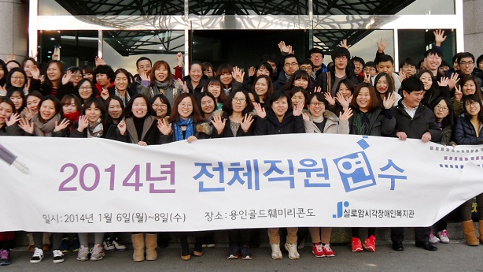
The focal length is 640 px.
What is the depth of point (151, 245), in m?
6.08
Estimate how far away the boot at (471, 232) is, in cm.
683.0
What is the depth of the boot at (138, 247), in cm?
614.0
